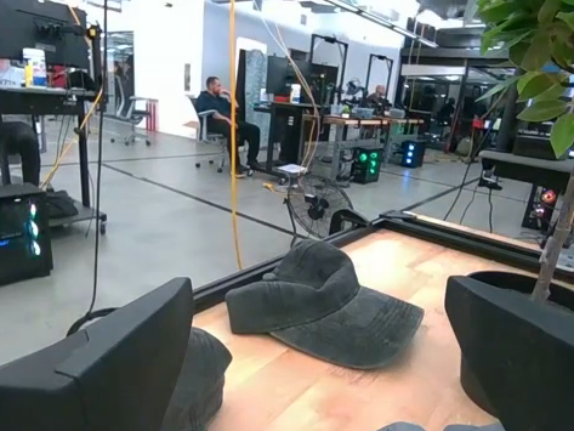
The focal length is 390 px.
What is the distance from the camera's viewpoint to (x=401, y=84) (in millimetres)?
5445

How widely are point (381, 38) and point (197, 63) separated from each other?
2.566 metres

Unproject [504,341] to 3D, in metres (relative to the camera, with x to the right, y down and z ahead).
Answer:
(0.046, 0.027, 0.083)

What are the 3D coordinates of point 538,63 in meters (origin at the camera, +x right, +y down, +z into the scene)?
(0.170, -0.103, 0.268)

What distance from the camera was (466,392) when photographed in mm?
351

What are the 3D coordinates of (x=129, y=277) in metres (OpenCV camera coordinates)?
(-0.871, 0.341, 2.139)

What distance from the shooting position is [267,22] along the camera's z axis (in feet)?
16.834

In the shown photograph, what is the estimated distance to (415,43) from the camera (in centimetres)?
538.7

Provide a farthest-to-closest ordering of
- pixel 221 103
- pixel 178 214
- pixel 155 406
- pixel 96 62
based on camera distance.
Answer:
pixel 221 103
pixel 178 214
pixel 96 62
pixel 155 406

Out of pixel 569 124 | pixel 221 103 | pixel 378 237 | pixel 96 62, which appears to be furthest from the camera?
pixel 221 103

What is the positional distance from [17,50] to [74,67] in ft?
1.033

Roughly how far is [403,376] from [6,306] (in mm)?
2022

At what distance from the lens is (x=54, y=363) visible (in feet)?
0.200

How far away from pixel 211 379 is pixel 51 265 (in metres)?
2.215

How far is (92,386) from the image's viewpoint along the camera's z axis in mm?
61

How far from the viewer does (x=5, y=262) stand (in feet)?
6.305

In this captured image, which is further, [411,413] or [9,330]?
[9,330]

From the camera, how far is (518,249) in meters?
0.719

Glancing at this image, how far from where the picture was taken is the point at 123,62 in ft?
17.423

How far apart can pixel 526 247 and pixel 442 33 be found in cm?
540.7

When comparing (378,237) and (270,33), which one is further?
(270,33)

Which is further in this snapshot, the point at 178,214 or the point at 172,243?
the point at 178,214

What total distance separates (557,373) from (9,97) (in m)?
2.527
